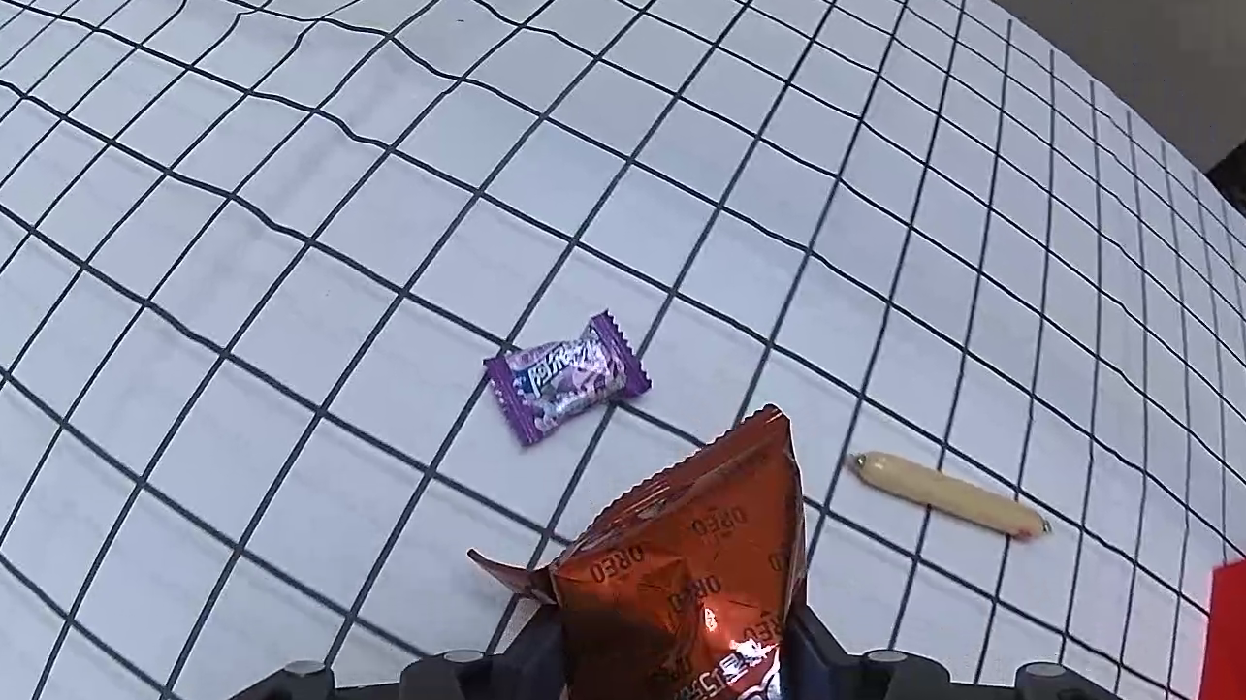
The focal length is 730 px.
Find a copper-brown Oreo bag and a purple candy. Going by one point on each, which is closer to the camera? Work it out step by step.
Copper-brown Oreo bag: pixel (674, 596), depth ≈ 13.6 cm
Purple candy: pixel (539, 386), depth ≈ 20.4 cm
Comparison: 13.6 < 20.4
Closer to the camera: copper-brown Oreo bag
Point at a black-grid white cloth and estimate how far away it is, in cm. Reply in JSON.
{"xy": [399, 93], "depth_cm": 23.2}
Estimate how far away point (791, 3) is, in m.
0.32
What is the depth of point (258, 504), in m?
0.17
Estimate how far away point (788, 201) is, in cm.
26.7
